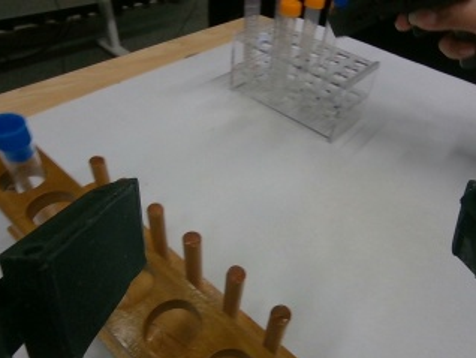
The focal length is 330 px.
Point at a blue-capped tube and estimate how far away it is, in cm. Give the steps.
Position in the image: (6, 131)
Edges: (1, 158), (32, 141)
Size in the image = √((32 − 1)² + (158 − 141)²) = 35 px
Physical size ≈ 1.6 cm
Distance = focal length × physical size / size in the image = 330 × 1.6 / 35 = 15.1 cm
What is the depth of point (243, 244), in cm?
26.1
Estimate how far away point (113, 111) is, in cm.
36.4
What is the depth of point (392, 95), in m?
0.468
